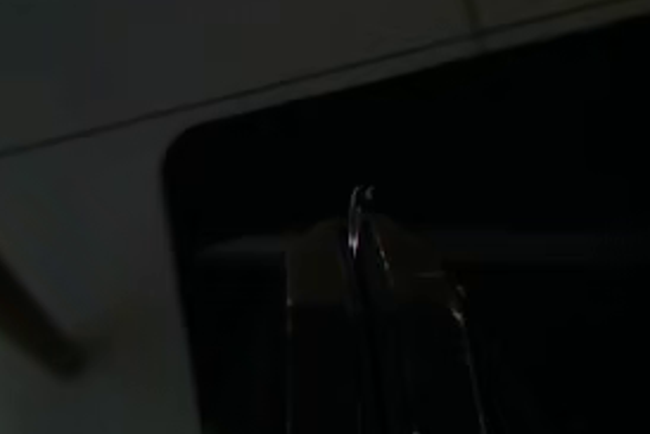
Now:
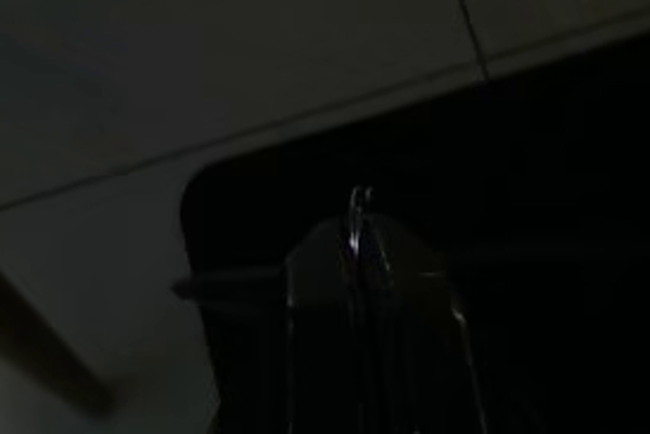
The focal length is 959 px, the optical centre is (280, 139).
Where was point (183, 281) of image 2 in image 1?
[162, 241]
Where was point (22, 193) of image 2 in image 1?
[2, 147]
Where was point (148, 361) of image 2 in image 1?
[121, 324]
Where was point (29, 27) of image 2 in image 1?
out of view
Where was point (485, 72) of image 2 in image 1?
[480, 47]
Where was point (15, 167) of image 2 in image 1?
out of view
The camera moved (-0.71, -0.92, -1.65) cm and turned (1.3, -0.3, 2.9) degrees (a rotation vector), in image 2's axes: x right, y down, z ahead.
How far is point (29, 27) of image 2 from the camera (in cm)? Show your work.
Same point in image 1: out of view, so can't triangulate
Depth by eye ~ 86.1 cm
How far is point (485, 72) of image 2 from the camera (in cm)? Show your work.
Same point in image 1: (480, 47)
Lens distortion: small
Without the rotation = (480, 47) rotated by (-1.3, 0.3, -2.9) degrees = (480, 59)
Parallax in y = 59 - 72 = -13 px
Pixels from centre = 59 - 139 = -80 px
Depth = (focal length * move down - pixels from centre * move ahead) / parallax = (959 * (-0.92) - (-80) * (-1.65)) / (-13) = (-882.28 - 132) / (-13) = -1014.28 / (-13) = 78.0 cm
